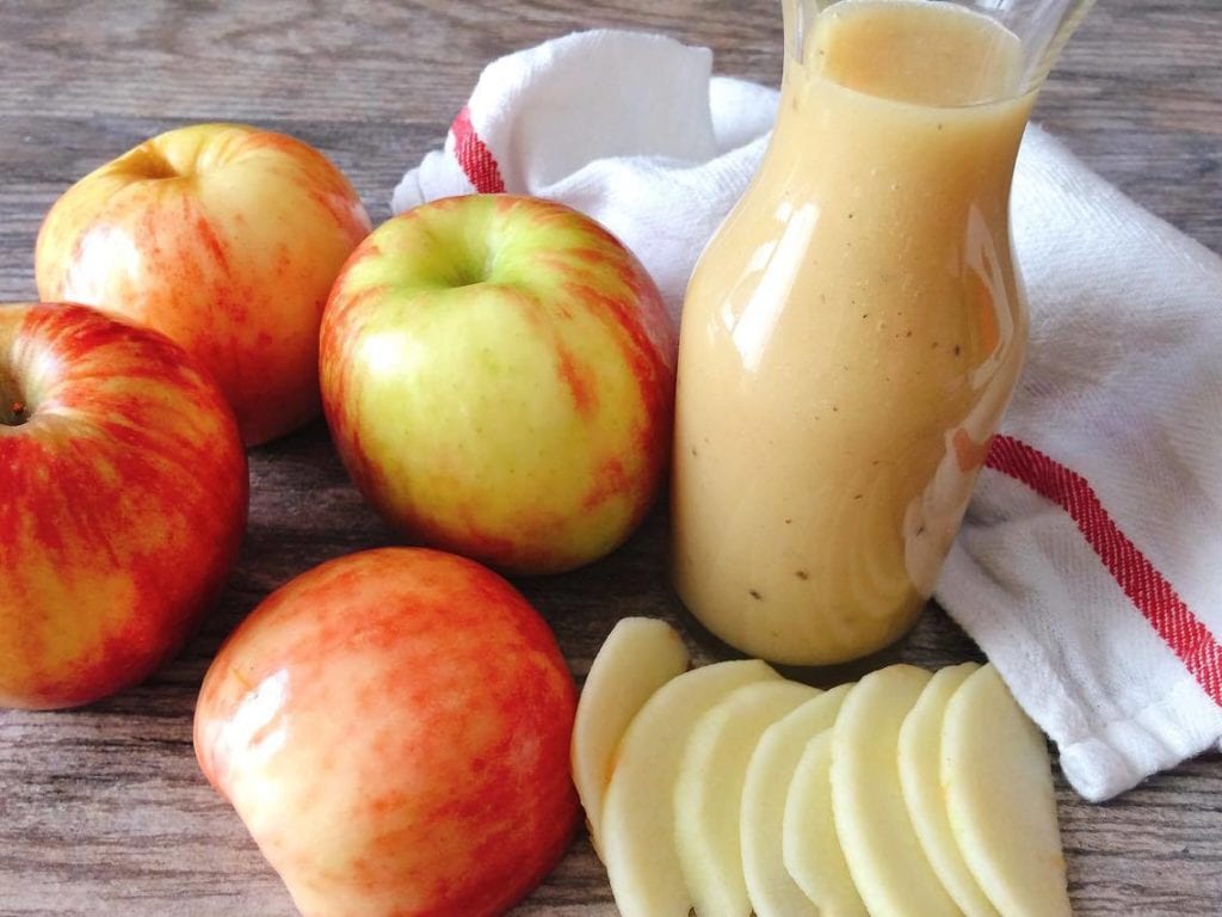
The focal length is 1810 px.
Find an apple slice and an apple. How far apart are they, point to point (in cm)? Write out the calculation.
Apple slice: pixel (617, 701), depth ≈ 35.4 cm
Apple: pixel (500, 382), depth ≈ 35.6 cm
Gap in the image plane ≈ 6.6 cm
Depth gap = 35.6 - 35.4 = 0.2 cm
Distance = √(gap in the image plane² + depth gap²) = √(6.6² + 0.2²) = 6.6 cm
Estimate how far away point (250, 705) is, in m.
0.34
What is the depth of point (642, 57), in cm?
46.0
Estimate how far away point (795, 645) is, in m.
0.38
